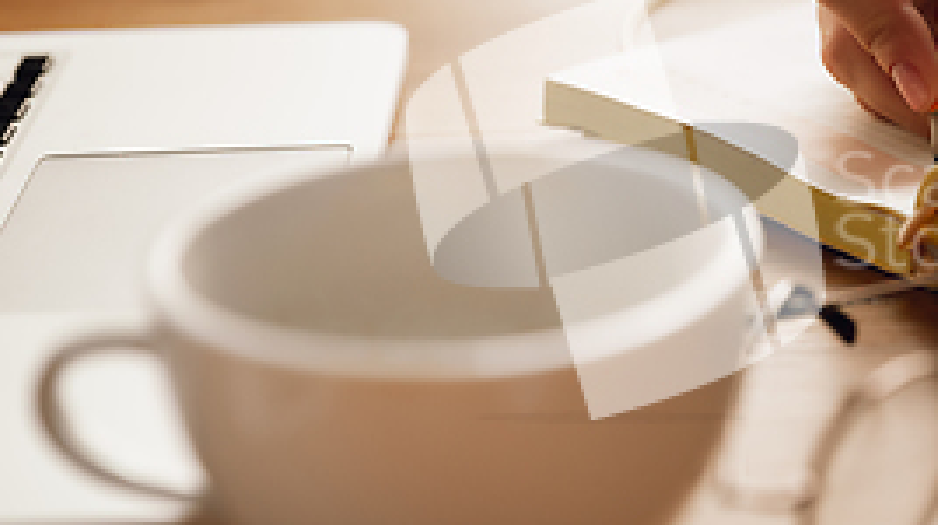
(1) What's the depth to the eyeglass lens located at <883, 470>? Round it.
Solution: By my estimate, the eyeglass lens located at <883, 470> is 42 centimeters from the camera.
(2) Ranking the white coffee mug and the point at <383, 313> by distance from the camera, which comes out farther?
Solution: Between the white coffee mug and the point at <383, 313>, the more distant from the lens is the point at <383, 313>.
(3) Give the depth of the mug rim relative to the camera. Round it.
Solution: The range from the camera to the mug rim is 36 centimeters.
